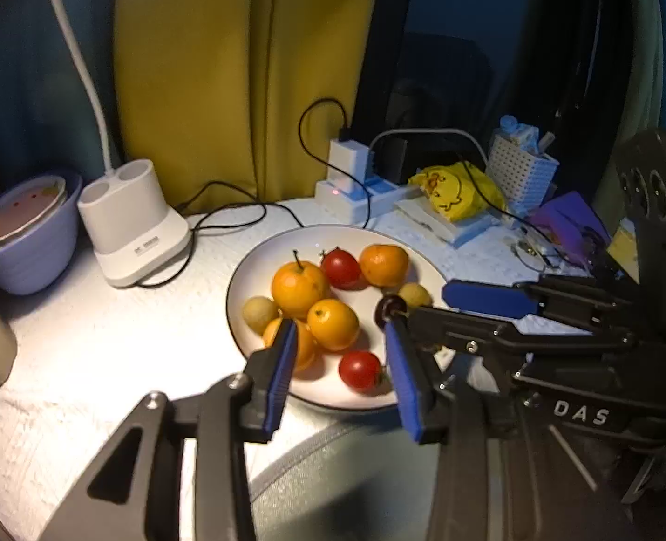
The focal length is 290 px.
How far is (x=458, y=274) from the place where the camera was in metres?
0.281

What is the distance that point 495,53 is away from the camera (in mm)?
395

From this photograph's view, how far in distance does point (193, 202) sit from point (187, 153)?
0.210ft

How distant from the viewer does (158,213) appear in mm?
248

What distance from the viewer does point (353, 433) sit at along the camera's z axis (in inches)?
6.11

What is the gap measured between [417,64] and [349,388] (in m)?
0.458

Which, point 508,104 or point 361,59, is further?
point 508,104

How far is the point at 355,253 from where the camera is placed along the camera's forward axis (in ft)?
0.865

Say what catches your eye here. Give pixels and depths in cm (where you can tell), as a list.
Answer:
- white basket (523, 173): 34.8 cm
- purple bowl (25, 245)
- yellow bag (458, 191): 31.0 cm
- white plate (244, 282): 20.8 cm

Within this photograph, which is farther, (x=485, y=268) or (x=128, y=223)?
(x=485, y=268)

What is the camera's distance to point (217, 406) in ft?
0.215

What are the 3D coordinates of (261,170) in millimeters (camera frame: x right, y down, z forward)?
(-85, -119, 318)

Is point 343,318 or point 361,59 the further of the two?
point 361,59

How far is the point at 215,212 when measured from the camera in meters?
0.314

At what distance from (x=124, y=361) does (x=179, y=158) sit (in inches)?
8.20

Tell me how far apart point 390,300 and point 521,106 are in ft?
2.348

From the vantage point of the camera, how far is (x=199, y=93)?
0.209m

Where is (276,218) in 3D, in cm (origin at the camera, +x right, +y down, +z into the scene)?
(-6.5, -6.0, 32.1)
